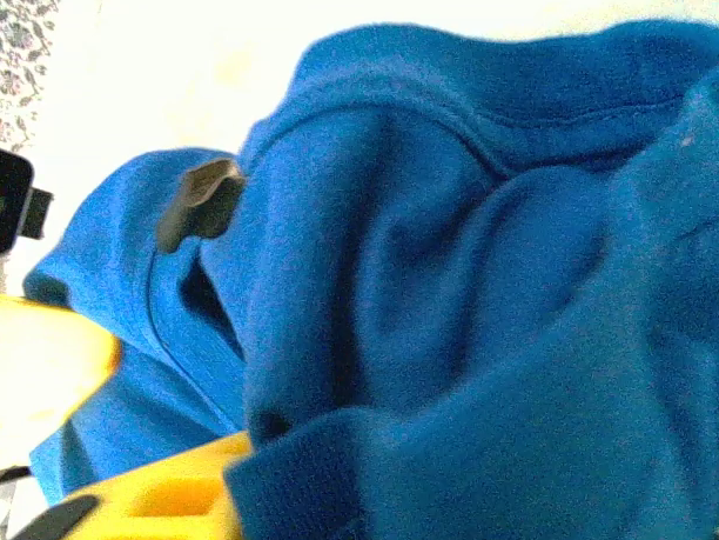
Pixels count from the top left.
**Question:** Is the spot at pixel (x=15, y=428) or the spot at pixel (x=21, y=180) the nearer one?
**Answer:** spot at pixel (x=15, y=428)

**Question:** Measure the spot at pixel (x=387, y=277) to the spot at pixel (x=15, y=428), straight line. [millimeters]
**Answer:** 123

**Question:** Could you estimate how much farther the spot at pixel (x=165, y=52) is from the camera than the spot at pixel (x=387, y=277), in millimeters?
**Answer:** 289

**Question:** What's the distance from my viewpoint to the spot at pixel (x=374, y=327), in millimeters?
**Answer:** 70

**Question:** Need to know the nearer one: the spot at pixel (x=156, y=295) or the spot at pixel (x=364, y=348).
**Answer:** spot at pixel (x=364, y=348)

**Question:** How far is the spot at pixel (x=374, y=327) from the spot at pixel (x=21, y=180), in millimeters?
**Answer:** 189

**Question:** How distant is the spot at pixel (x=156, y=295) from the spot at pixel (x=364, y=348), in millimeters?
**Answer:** 72

